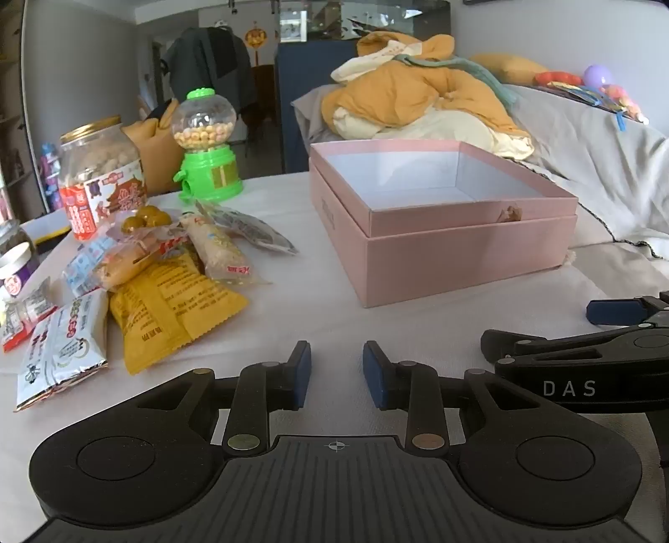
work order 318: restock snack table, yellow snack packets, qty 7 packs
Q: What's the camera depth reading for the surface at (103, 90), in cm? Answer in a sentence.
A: It's 250.0 cm away.
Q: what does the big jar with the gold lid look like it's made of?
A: it looks like clear plastic or glass.
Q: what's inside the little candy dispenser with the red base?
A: the dispenser's base is actually green, and it holds small pale round pieces.
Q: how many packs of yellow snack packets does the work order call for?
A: 7 packs
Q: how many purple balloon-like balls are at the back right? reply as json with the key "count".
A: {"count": 1}
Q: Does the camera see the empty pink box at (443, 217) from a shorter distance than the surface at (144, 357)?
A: No
